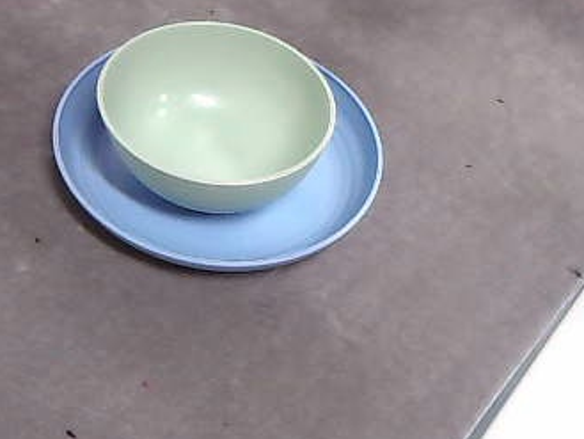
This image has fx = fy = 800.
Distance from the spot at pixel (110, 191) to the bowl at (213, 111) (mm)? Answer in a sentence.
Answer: I'd say 90 millimetres.
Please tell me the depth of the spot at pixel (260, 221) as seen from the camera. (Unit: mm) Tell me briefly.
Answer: 489 millimetres or so.
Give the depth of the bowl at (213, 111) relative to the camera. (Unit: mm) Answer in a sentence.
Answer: The bowl at (213, 111) sits about 535 millimetres away.
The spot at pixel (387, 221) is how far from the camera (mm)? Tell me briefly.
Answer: 516 millimetres or so.
